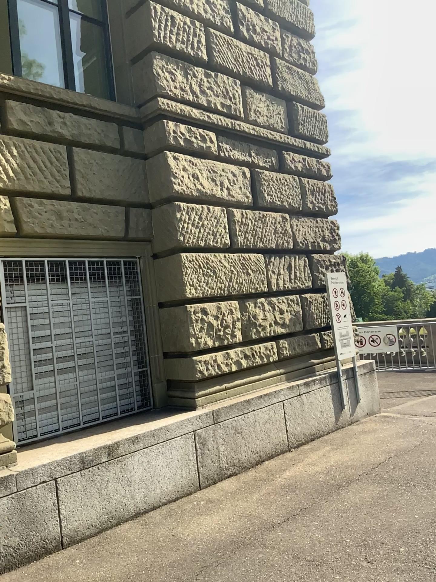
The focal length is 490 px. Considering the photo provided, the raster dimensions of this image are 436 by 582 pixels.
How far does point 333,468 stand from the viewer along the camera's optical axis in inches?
174

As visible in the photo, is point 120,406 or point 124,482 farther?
point 120,406

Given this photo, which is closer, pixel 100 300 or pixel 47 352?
pixel 47 352

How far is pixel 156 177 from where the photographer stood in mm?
4844

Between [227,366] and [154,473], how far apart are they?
4.39 feet

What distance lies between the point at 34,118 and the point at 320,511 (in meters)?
3.90

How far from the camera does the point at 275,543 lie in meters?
3.16

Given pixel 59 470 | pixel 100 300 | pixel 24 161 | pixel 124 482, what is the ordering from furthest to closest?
1. pixel 100 300
2. pixel 24 161
3. pixel 124 482
4. pixel 59 470

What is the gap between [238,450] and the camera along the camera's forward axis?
4.69 m

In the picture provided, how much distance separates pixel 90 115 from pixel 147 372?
2546 mm

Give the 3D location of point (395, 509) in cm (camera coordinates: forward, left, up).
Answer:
(353, -129, -163)

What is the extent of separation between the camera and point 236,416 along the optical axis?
469 centimetres

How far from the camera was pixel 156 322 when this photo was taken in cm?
488

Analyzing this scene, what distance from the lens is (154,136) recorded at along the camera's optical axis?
15.8 ft

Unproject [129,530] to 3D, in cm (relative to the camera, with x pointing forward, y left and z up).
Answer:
(357, 64, -180)

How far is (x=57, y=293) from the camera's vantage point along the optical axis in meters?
4.35

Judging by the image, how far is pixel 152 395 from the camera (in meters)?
4.92

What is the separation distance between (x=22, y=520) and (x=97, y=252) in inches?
90.7

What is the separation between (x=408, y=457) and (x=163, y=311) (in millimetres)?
2708

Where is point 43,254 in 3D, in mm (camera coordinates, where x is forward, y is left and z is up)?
(4191, 1502, 259)

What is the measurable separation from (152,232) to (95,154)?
35.4 inches

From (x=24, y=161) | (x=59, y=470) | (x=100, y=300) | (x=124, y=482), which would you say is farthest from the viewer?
(x=100, y=300)
